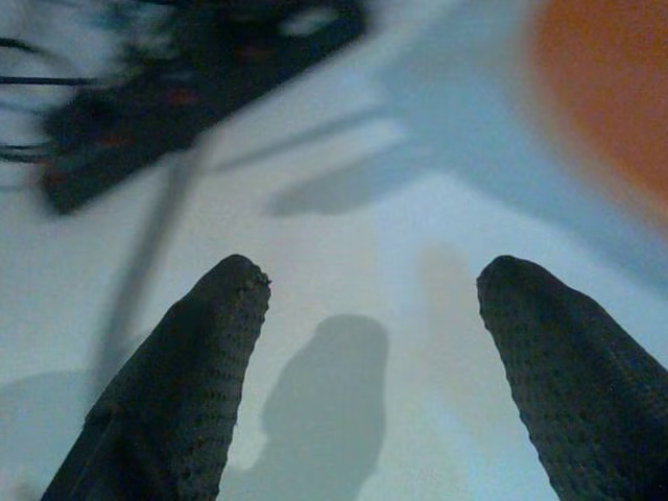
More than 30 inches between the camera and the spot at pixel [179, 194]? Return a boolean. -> false
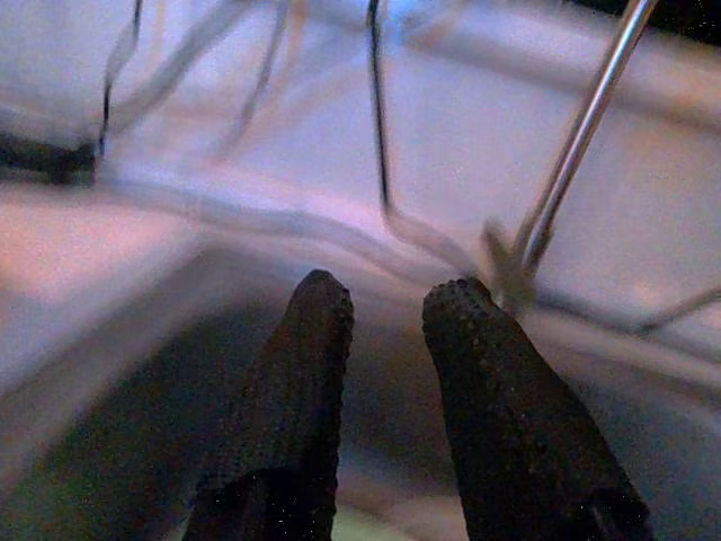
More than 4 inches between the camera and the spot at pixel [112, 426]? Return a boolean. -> true
